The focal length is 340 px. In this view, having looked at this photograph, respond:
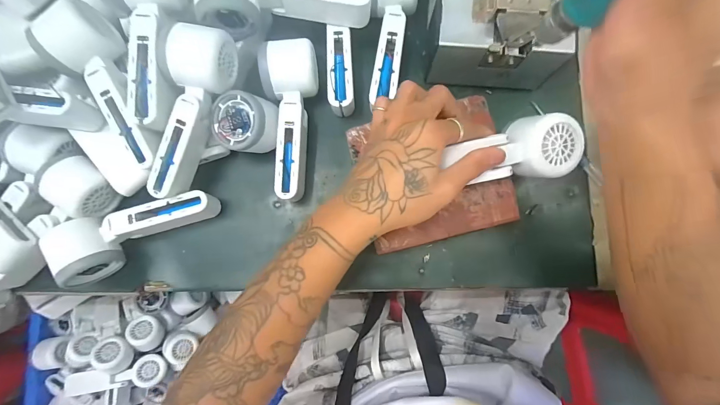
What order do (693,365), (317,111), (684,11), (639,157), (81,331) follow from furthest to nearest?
(81,331), (317,111), (693,365), (639,157), (684,11)

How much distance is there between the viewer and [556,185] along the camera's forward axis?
0.371 meters

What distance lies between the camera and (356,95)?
1.265 ft

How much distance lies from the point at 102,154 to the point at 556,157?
0.437 meters

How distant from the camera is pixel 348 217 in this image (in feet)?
0.866

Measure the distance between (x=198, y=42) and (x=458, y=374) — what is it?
46.6 centimetres

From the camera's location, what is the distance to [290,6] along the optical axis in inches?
13.15

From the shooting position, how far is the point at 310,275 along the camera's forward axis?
0.863 feet

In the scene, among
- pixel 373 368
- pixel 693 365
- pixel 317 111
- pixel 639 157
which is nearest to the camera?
pixel 639 157

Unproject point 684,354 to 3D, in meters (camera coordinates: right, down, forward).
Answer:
(0.239, 0.112, 0.248)

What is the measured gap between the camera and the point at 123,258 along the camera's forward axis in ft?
1.196

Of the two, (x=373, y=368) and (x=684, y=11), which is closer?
(x=684, y=11)

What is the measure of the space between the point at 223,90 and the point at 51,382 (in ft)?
2.412

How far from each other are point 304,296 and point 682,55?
0.872 ft

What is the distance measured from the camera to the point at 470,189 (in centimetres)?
32.9

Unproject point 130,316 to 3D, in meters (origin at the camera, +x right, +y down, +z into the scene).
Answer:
(-0.447, 0.223, 0.662)

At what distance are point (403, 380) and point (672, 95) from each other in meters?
0.395

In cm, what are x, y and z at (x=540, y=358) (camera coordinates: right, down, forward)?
(25.6, 22.0, 47.8)

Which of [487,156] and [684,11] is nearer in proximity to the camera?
[684,11]

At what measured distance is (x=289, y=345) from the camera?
27.2 cm

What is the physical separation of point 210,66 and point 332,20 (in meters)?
0.128

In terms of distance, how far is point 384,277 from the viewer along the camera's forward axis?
372 millimetres

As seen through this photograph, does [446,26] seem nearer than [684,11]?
No
